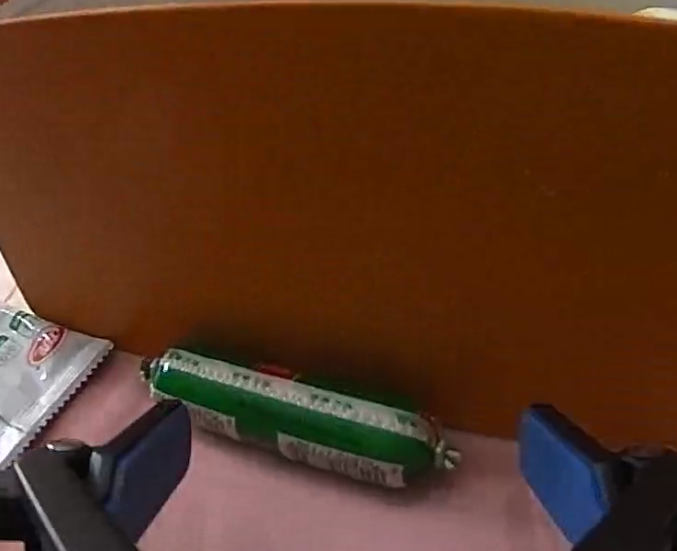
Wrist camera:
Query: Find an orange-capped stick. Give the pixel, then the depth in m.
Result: Not in view
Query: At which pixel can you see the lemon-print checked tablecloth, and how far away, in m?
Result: Not found
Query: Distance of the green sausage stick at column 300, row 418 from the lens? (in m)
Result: 0.170
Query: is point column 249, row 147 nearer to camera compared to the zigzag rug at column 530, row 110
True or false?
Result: Zigzag rug not visible
